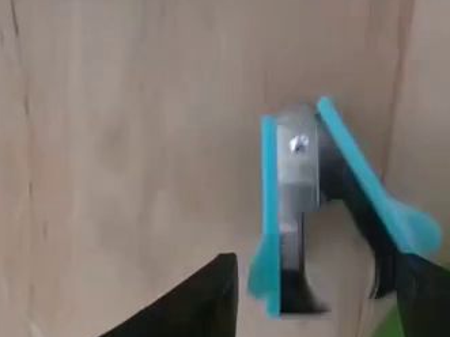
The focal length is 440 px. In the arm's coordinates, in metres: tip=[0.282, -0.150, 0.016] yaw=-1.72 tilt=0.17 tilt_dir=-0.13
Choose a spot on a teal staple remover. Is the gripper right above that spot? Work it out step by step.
Teal staple remover: pixel (318, 170)
Going straight down, the gripper lands at: (315, 252)
Error right in the image ≈ 0.000 m
Error up in the image ≈ 0.025 m
Image right, in the arm's axes = (cos(yaw), sin(yaw)) = (cos(-1.72), sin(-1.72)) = (-0.149, -0.989)
Image up, in the arm's axes = (-sin(yaw), cos(yaw)) = (0.989, -0.149)
Move = error right * image right + error up * image up = 0.000 * (-0.149, -0.989) + 0.025 * (0.989, -0.149) = (0.025, -0.004) m
Goal = tip + move = (0.282, -0.150) + (0.025, -0.004) = (0.307, -0.154) m
Length of the move = sqrt(0.025^2 + (-0.004)^2) = 0.025 m
Lined up (within 0.02 m)? 0.025 >= 0.02, so no
